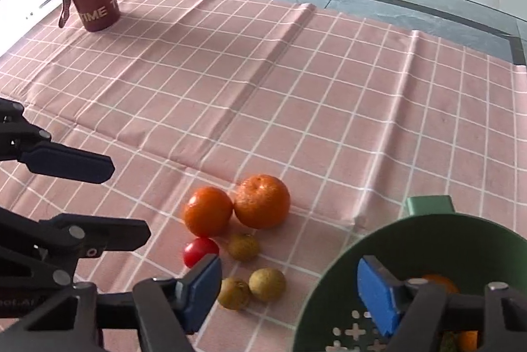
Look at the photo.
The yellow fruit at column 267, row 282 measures 3 cm across.
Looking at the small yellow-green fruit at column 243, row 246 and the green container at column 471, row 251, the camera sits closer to the green container.
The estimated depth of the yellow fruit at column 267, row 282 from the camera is 26 cm.
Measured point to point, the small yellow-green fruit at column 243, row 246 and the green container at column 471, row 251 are 17 cm apart.
